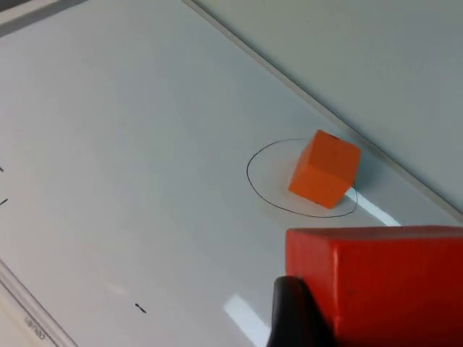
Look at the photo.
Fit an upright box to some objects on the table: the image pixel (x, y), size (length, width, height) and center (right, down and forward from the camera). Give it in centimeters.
- orange cube: [327, 167]; [5.3, 4.5, 6.3]; [9.3, 0.0, 46.2] cm

